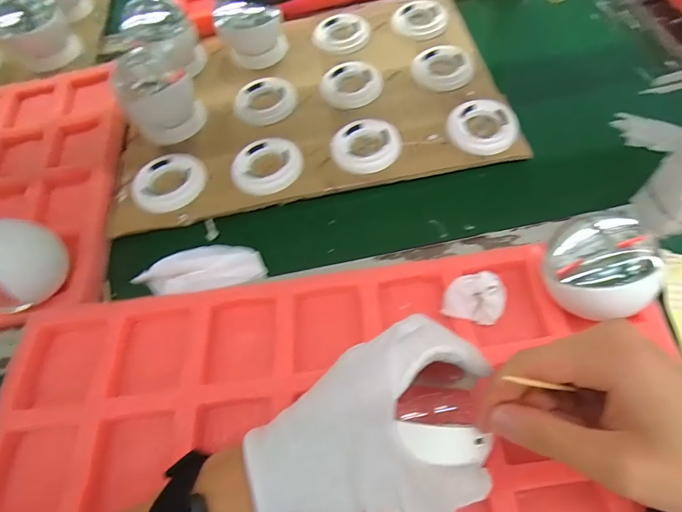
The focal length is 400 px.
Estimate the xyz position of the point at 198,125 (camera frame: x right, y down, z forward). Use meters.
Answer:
(-0.164, -0.152, 0.493)

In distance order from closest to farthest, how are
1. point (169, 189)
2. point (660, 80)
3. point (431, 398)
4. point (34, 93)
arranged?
point (431, 398), point (660, 80), point (169, 189), point (34, 93)

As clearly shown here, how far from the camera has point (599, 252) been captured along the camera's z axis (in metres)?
0.230

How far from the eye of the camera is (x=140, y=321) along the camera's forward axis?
0.350 metres

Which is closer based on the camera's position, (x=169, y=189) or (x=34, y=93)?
(x=169, y=189)

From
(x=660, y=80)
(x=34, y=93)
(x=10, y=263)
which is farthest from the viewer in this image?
(x=34, y=93)

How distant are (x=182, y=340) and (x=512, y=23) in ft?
1.986

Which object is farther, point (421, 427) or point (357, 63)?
point (357, 63)

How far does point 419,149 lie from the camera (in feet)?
1.388

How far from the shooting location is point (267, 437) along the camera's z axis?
0.233 metres

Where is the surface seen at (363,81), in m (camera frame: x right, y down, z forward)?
(0.029, -0.206, 0.477)

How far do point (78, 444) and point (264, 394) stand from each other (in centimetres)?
12.7

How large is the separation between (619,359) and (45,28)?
688mm

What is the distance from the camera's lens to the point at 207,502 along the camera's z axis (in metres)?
0.221

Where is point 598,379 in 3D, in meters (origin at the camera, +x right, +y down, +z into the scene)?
(0.118, 0.057, 0.174)

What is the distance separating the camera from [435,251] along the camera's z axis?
0.367 m

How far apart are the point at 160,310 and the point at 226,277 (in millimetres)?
62

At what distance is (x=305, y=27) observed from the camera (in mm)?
560

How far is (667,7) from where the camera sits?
48.7 centimetres

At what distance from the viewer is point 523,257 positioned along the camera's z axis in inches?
12.64

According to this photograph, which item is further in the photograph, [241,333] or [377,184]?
[377,184]

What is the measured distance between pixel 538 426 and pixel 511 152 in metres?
0.299

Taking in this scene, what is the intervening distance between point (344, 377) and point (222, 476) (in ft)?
0.290
